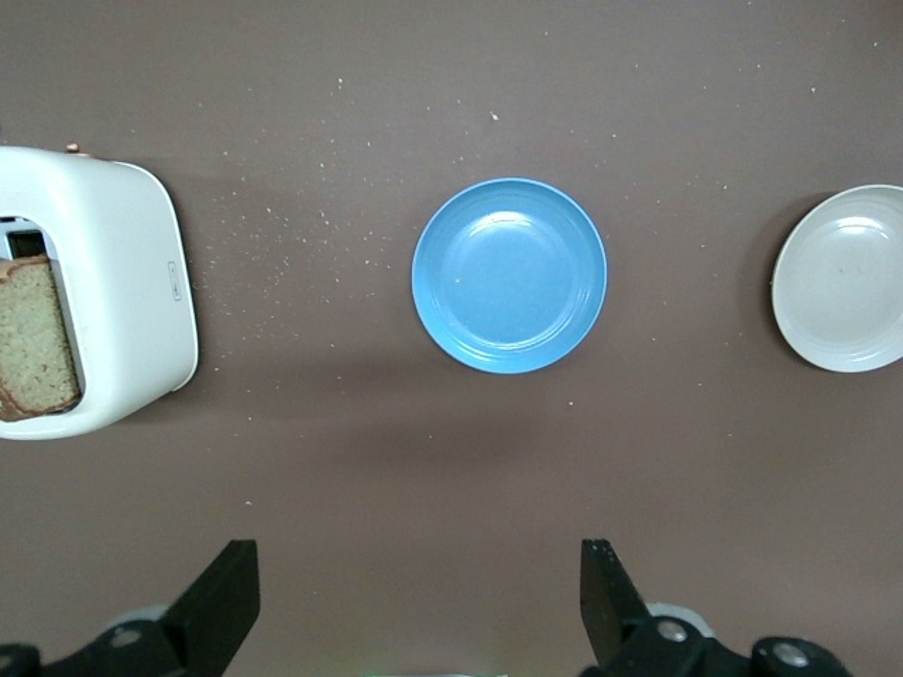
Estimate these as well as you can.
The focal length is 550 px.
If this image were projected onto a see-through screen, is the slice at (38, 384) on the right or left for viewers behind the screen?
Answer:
Right.
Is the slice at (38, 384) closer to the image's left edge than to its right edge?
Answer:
Yes.
